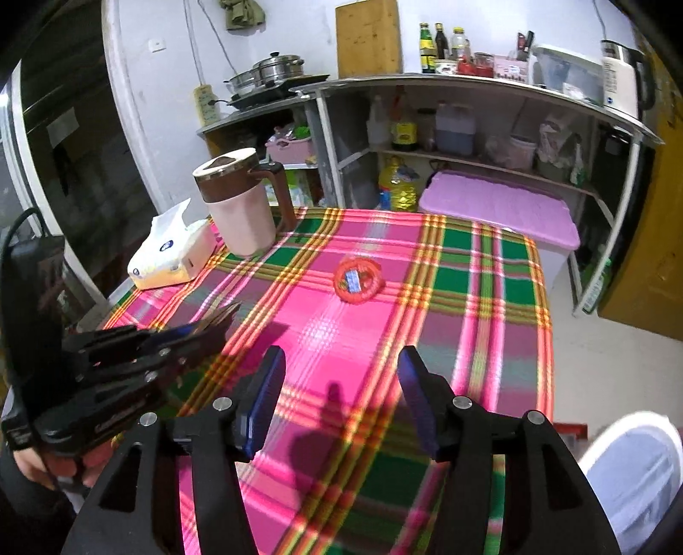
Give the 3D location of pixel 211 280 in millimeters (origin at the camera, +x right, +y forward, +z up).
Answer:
(-172, 324, 9)

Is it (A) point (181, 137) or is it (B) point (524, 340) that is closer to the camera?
(B) point (524, 340)

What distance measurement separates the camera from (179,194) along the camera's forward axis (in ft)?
3.636

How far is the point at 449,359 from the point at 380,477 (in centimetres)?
10.6

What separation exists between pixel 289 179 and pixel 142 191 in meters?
1.670

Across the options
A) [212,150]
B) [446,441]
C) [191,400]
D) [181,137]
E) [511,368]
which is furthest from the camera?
[212,150]

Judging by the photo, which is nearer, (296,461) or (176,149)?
(296,461)

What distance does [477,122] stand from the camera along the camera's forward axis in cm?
80.9

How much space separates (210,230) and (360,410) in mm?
342

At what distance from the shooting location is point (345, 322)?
24.1 cm

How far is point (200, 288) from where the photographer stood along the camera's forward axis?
316 mm

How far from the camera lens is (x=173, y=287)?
1.097ft

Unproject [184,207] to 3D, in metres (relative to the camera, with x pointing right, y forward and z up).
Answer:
(-0.232, 0.330, 0.119)

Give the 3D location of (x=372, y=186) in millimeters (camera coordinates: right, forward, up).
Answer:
(163, 1215, 491)

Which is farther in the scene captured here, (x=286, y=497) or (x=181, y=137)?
(x=181, y=137)

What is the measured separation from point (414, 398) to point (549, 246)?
77.0 centimetres

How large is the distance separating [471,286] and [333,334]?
0.146m

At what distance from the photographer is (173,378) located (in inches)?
4.80

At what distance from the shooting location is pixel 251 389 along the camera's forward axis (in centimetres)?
8.3

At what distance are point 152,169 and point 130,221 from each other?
1192mm

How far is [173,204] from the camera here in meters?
1.102

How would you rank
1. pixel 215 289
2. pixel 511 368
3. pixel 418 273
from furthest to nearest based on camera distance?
pixel 215 289 → pixel 418 273 → pixel 511 368

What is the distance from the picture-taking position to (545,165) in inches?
26.08
